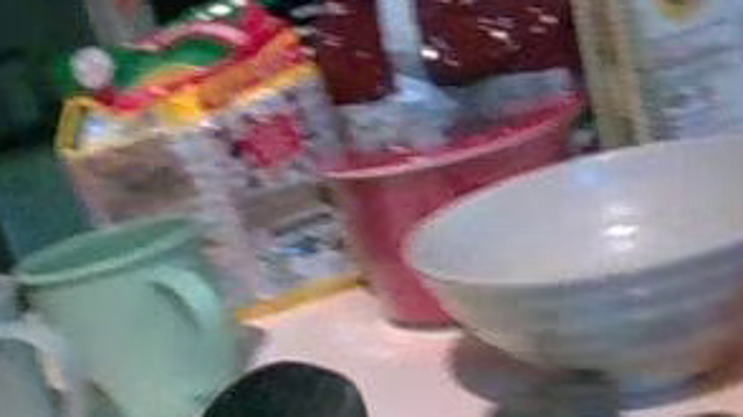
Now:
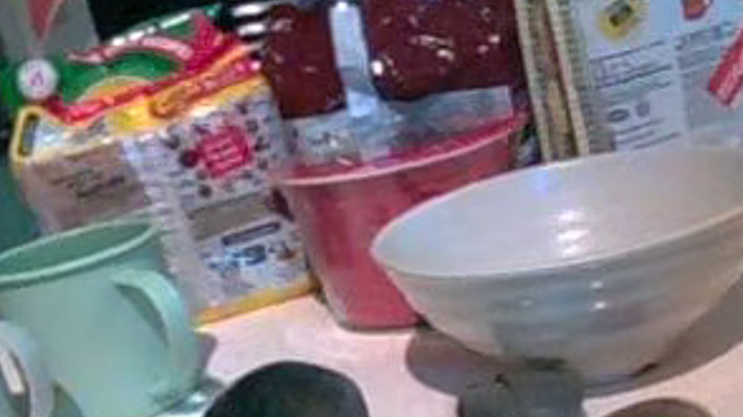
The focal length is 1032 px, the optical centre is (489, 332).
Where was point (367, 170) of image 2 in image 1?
[412, 161]
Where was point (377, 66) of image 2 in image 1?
[429, 50]
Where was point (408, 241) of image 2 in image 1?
[443, 242]
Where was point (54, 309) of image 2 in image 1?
[92, 309]
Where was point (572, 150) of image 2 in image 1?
[630, 136]
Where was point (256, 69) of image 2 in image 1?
[307, 55]
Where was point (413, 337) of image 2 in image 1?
[458, 337]
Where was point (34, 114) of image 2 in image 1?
[83, 106]
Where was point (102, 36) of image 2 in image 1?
[159, 22]
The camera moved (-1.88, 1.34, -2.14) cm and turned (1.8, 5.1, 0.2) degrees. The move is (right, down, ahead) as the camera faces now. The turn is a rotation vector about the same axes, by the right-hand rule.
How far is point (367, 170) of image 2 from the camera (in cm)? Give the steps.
Same point in image 1: (412, 161)
Lens distortion: small
Corrected for the turn = (412, 161) rotated by (-1.8, -5.1, -0.2) degrees = (319, 193)
Disparity in x = 319 − 367 = -48 px
Pixels from centre = 319 − 489 = -170 px
Depth = (focal length × move right − pixels from centre × move ahead) ÷ disparity = (1032 × (-1.88) − (-170) × (-2.14)) ÷ (-48) = (-1940.16 − 363.8) ÷ (-48) = -2303.96 ÷ (-48) = 48.0 cm
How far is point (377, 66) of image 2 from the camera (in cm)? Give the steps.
Same point in image 1: (429, 50)
Lens distortion: small
Corrected for the turn = (429, 50) rotated by (-1.8, -5.1, -0.2) degrees = (336, 83)
Disparity in x = 336 − 377 = -41 px
Pixels from centre = 336 − 489 = -153 px
Depth = (focal length × move right − pixels from centre × move ahead) ÷ disparity = (1032 × (-1.88) − (-153) × (-2.14)) ÷ (-41) = (-1940.16 − 327.42) ÷ (-41) = -2267.58 ÷ (-41) = 55.3 cm
